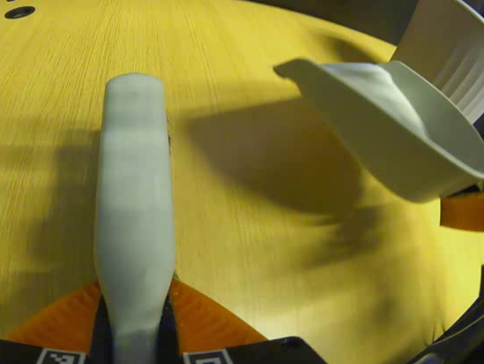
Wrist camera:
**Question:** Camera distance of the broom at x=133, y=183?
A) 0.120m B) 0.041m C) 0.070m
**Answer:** A)

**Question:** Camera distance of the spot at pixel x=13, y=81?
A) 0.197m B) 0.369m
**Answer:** A)

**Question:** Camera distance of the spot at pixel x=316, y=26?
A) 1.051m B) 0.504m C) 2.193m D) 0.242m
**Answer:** B)

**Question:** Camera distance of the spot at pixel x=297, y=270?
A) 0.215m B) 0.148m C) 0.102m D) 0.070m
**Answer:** A)

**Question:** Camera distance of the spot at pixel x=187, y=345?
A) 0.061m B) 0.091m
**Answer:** B)

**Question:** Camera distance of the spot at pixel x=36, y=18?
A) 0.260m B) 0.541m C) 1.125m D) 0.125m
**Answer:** A)

